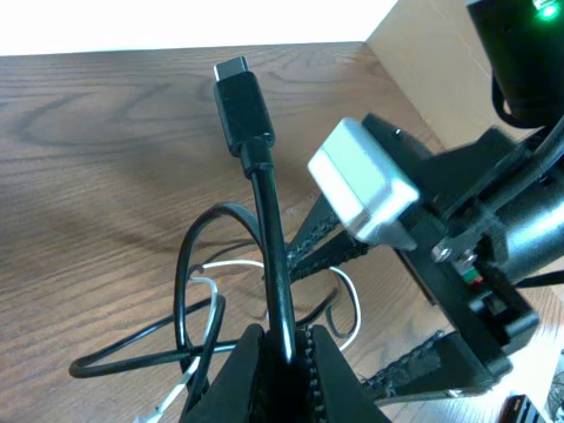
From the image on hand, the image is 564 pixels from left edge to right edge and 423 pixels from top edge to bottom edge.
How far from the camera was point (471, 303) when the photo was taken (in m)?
0.152

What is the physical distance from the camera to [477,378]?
0.144m

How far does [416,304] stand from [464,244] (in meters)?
0.476

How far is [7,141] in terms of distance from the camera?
391mm

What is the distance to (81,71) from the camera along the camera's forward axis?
47.9cm

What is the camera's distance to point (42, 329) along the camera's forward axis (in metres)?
0.330

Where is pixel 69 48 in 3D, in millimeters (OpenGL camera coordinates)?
(-266, 204, -479)

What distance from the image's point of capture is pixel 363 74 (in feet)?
2.888

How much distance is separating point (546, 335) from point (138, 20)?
0.905m

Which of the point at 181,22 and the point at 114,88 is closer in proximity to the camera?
the point at 114,88

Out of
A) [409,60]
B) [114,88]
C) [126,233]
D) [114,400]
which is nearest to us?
[114,400]

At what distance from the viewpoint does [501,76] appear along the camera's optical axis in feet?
0.541

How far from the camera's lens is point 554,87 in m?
0.154

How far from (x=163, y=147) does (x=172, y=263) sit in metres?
0.158

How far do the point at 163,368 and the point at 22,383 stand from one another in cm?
11.2

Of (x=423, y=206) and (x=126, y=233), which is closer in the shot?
(x=423, y=206)

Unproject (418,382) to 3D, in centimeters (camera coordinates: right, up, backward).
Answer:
(5.6, -7.0, -15.5)
